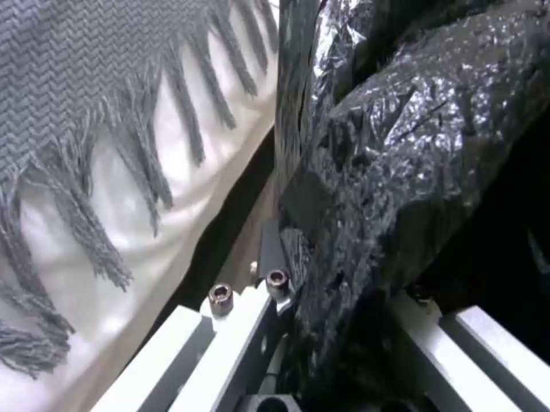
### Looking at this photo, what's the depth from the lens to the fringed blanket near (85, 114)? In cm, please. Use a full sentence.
In camera coordinates, the fringed blanket near (85, 114) has a depth of 23.1 centimeters.

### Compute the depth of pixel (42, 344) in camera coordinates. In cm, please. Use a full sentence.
Pixel (42, 344) has a depth from the camera of 19.7 centimeters.

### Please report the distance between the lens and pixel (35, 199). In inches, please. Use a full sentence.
The depth of pixel (35, 199) is 8.2 inches.

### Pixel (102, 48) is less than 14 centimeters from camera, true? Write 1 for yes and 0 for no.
0

